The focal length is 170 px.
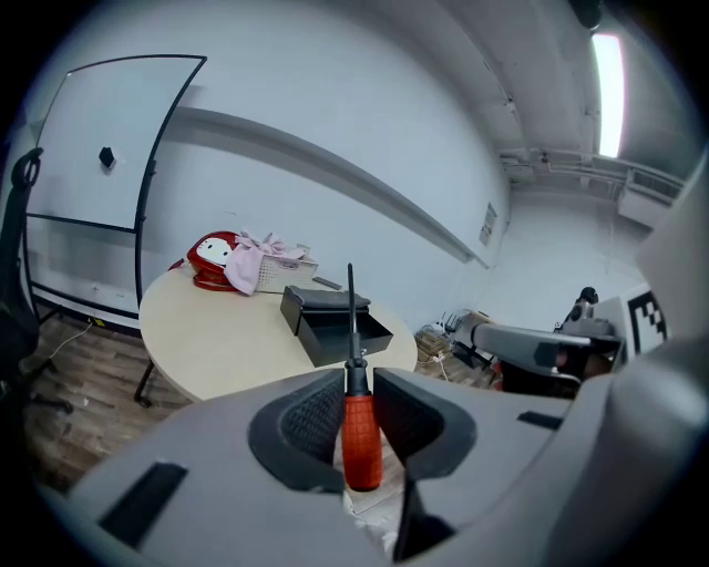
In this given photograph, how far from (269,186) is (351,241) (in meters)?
0.655

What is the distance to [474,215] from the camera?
5.264 ft

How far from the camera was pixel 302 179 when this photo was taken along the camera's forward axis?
0.904m

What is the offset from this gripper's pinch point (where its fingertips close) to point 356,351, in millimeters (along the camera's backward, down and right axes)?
(-5, -5, -9)

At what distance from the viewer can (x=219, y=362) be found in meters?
0.230

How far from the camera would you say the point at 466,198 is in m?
1.456

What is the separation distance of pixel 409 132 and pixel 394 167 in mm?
339

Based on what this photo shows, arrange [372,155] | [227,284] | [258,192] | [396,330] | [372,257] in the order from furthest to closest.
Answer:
[372,257]
[372,155]
[258,192]
[396,330]
[227,284]

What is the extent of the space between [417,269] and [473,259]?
3.782 feet

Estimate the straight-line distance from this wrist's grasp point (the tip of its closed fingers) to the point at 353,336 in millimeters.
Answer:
21

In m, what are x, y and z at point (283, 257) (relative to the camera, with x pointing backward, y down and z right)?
(-0.535, -0.090, -0.251)

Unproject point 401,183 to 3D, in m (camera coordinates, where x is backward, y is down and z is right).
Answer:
(-1.067, -0.719, 0.317)

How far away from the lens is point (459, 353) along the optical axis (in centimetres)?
216.7

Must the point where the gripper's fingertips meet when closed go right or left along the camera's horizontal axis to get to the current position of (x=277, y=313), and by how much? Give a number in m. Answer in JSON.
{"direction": "left", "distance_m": 0.240}

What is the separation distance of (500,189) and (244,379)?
3.106 m

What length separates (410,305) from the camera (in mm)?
1778

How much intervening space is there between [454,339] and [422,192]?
7.500ft

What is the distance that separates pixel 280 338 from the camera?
0.363 m

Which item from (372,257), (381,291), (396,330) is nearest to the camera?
(396,330)

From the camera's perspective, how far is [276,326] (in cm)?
40.1

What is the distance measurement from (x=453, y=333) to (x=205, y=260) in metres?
2.481

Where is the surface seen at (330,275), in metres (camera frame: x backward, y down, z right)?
(-1.218, -0.064, -0.195)

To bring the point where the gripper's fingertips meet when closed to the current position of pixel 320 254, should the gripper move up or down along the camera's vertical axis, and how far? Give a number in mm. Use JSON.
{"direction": "up", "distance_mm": 260}

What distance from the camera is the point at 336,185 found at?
100.6 cm

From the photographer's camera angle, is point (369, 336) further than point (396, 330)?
No

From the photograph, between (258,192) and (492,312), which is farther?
(492,312)

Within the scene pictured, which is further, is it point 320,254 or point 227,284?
point 320,254
